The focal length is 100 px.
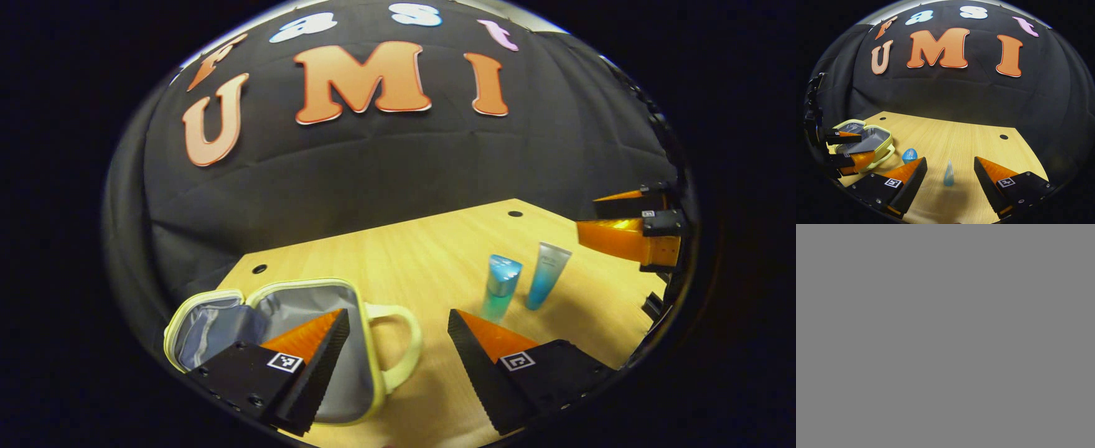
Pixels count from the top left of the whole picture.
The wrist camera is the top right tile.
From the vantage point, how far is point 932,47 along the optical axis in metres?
0.457

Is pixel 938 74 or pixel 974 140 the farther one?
pixel 938 74

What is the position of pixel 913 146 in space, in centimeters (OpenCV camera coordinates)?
(-14.2, 17.2, 40.7)

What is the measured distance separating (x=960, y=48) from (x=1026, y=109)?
58.2cm

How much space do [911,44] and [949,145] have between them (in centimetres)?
70.3

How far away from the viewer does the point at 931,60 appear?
496mm

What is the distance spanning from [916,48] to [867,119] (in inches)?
26.66

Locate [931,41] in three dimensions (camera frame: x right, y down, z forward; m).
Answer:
(-0.084, -0.467, 0.441)

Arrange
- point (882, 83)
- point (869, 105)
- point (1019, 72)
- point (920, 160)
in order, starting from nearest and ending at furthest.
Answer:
point (920, 160), point (1019, 72), point (882, 83), point (869, 105)

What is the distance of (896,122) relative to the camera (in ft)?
2.035

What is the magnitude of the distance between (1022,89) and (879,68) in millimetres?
1007

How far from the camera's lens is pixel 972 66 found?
1.547 ft

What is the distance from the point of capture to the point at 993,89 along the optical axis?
50.0cm

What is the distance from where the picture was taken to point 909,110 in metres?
0.703

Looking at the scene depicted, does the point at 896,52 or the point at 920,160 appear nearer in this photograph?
the point at 920,160

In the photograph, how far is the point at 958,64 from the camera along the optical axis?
0.479 meters

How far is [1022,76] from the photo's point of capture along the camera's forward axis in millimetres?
413
